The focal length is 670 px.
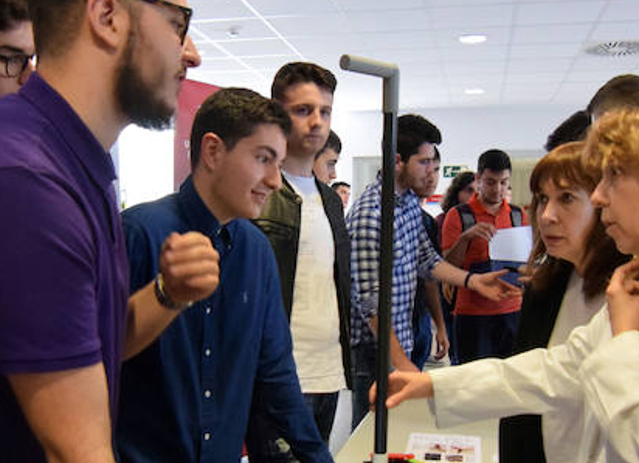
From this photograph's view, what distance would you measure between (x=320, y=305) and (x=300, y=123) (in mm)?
692

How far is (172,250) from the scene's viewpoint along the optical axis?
1284mm

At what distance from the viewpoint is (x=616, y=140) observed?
1262mm

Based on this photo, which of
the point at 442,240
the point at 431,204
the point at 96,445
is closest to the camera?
the point at 96,445

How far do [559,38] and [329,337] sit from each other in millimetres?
5212

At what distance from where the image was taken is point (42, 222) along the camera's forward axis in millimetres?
899

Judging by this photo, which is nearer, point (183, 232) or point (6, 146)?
point (6, 146)

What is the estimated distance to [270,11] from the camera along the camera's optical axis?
621 cm

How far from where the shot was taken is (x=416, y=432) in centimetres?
195

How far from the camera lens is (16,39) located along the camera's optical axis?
6.04ft

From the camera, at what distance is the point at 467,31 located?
6597 millimetres

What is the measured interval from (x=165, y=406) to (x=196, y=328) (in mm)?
190

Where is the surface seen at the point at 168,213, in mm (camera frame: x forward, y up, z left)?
(1742, 32, 361)

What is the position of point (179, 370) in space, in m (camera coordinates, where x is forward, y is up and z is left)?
(1.57, -0.33, 0.32)

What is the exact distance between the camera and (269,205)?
2.49 metres

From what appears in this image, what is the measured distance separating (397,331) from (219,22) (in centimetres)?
438

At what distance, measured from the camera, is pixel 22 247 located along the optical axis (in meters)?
0.88

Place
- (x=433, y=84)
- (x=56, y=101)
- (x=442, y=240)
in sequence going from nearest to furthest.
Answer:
(x=56, y=101)
(x=442, y=240)
(x=433, y=84)

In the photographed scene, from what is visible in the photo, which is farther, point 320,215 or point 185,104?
point 185,104

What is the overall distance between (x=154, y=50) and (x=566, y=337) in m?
1.12

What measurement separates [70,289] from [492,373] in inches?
37.3

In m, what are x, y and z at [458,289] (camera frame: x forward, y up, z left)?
(4.32, -0.39, -0.92)

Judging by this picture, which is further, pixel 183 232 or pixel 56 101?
pixel 183 232
